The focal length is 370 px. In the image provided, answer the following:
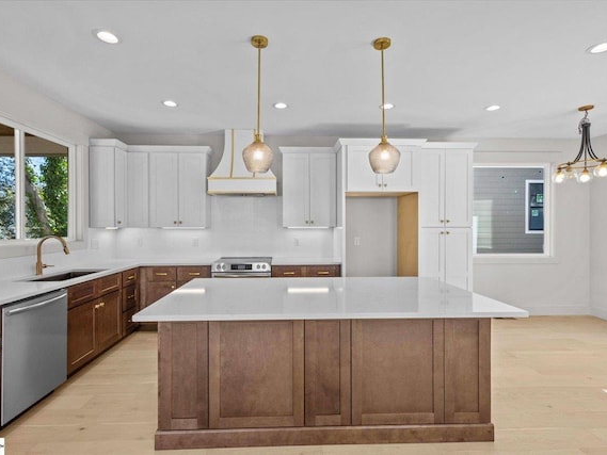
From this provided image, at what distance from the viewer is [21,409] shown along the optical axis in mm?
2348

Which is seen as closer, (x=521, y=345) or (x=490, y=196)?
(x=521, y=345)

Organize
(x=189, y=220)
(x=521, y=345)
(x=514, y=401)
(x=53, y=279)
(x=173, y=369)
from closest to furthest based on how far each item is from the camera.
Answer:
(x=173, y=369) → (x=514, y=401) → (x=53, y=279) → (x=521, y=345) → (x=189, y=220)

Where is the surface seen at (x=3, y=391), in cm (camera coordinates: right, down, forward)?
(-183, 100, 219)

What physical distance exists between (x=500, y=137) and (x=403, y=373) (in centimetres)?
440

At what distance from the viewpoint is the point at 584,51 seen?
2.69 metres

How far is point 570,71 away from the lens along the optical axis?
306 centimetres

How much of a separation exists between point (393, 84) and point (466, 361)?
2.34 metres

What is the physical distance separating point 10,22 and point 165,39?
3.02ft

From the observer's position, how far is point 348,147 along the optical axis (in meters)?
4.43

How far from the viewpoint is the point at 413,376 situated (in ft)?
7.06

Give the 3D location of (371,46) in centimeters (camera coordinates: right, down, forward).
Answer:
(47, -126, 256)

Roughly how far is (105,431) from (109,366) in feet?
3.91

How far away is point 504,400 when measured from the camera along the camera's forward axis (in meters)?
2.78

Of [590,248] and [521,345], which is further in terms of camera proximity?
[590,248]

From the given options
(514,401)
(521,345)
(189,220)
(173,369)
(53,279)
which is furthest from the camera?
(189,220)

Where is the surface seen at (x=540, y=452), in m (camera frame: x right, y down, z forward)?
(1.36, 1.29, 2.15)

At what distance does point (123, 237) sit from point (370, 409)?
4100 millimetres

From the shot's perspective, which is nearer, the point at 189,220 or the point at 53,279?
the point at 53,279

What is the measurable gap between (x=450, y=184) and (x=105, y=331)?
14.0ft

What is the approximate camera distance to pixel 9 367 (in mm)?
2229

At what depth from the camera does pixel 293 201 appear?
478 centimetres

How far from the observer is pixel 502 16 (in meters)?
2.24
